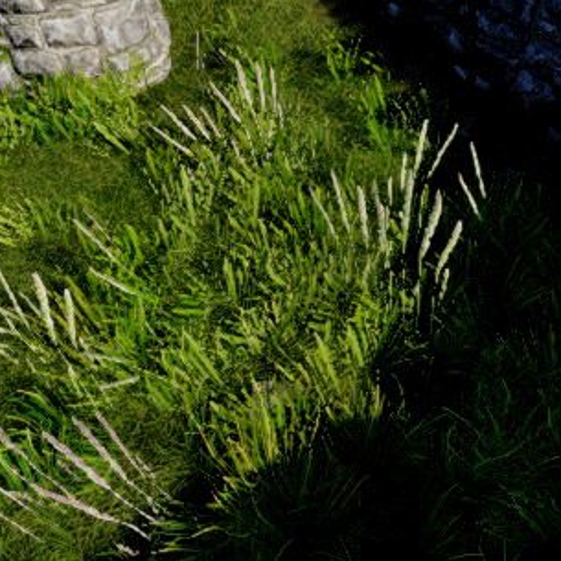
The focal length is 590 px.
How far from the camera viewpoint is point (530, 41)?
435 cm

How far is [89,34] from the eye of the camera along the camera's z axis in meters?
6.27

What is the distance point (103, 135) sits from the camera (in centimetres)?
627

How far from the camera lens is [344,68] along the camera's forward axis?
19.8ft

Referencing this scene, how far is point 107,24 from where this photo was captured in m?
6.25

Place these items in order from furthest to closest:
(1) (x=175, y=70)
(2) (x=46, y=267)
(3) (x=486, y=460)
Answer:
(1) (x=175, y=70), (2) (x=46, y=267), (3) (x=486, y=460)

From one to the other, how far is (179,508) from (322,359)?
1.18 metres

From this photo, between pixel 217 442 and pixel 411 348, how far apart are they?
4.42ft

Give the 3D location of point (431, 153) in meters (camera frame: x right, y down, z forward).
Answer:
(1.41, -1.19, 5.25)

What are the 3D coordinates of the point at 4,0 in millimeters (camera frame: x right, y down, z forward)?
(-2734, -2853, 6171)

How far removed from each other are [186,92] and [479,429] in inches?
189

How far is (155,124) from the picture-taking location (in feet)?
20.6

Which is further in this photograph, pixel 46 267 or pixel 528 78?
pixel 46 267

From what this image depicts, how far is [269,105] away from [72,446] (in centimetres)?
361

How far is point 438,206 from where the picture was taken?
11.0 feet

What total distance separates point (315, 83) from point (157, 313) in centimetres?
303

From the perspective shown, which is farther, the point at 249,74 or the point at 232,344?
the point at 249,74

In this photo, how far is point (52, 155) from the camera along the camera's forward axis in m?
6.15

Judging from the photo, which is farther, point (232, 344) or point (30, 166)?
point (30, 166)

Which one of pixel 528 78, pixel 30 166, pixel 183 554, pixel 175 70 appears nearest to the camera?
pixel 183 554

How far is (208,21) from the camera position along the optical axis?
22.2ft

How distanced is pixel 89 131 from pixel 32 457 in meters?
3.35

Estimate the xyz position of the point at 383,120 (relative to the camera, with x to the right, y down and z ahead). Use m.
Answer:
(1.03, -1.59, 5.61)
